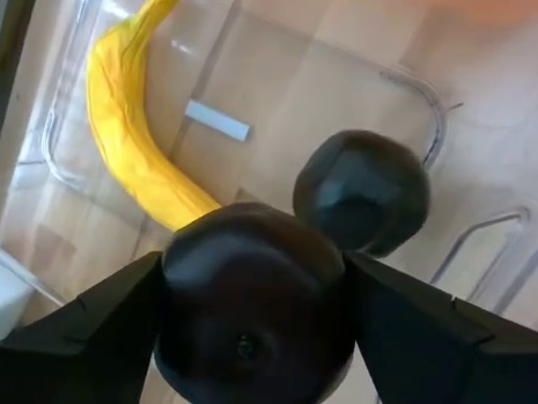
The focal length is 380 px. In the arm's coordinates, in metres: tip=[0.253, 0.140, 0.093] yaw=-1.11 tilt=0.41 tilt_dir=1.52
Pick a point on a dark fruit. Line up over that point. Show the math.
Dark fruit: pixel (250, 300)
Going straight down, the gripper lands at: (254, 264)
Gap right in the picture ≈ 0.005 m
Gap up in the picture ≈ 0.000 m
Picture right, in the arm's axes = (cos(yaw), sin(yaw)) = (cos(-1.11), sin(-1.11)) = (0.445, -0.896)
Picture up, in the arm's axes = (-sin(yaw), cos(yaw)) = (0.896, 0.445)
Move = gap right × picture right + gap up × picture up = 0.005 × (0.445, -0.896) + 0.000 × (0.896, 0.445) = (0.002, -0.004) m
New position = tip + move = (0.253, 0.140) + (0.002, -0.004) = (0.255, 0.136) m
Distance to move = √(0.002² + (-0.004)²) = 0.004 m
Already lined up (within 0.02 m)? 0.004 < 0.02, so yes
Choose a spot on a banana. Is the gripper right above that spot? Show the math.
Banana: pixel (130, 125)
Going straight down, the gripper lands at: (254, 264)
Gap right in the picture ≈ -0.090 m
Gap up in the picture ≈ 0.044 m
Picture right, in the arm's axes = (cos(yaw), sin(yaw)) = (cos(-1.11), sin(-1.11)) = (0.445, -0.896)
Picture up, in the arm's axes = (-sin(yaw), cos(yaw)) = (0.896, 0.445)
Move = gap right × picture right + gap up × picture up = -0.090 × (0.445, -0.896) + 0.044 × (0.896, 0.445) = (-0.001, 0.100) m
New position = tip + move = (0.253, 0.140) + (-0.001, 0.100) = (0.252, 0.240) m
Distance to move = √((-0.001)² + 0.100²) = 0.100 m
Lined up (within 0.02 m)? 0.100 ≥ 0.02, so no
